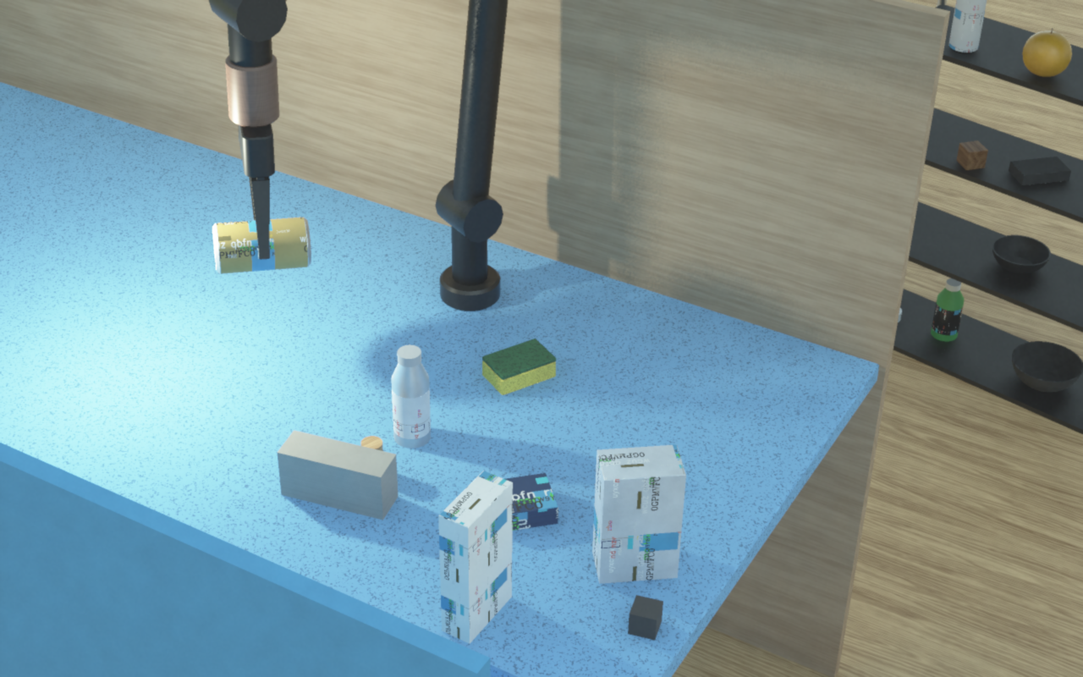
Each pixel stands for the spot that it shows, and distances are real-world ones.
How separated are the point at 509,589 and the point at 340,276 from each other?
28.74 inches

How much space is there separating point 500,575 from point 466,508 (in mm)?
128

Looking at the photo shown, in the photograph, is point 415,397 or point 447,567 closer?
point 447,567

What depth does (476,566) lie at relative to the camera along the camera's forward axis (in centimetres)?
180.5

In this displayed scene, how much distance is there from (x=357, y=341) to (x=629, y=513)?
0.610 m

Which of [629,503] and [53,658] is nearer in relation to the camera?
[53,658]

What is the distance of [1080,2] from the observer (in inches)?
191.58

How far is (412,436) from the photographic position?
6.977ft

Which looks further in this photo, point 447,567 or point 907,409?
point 907,409

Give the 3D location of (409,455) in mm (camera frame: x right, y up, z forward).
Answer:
(-170, -151, 2126)

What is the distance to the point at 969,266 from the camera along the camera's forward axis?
3249mm

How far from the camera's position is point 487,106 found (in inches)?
88.10

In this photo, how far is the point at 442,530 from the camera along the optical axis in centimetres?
178.0

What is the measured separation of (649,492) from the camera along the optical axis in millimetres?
1864

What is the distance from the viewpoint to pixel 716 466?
211.7 centimetres

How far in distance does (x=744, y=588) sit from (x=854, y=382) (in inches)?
20.80

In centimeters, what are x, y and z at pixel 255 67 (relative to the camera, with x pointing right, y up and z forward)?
(-34.4, 32.7, 198.9)
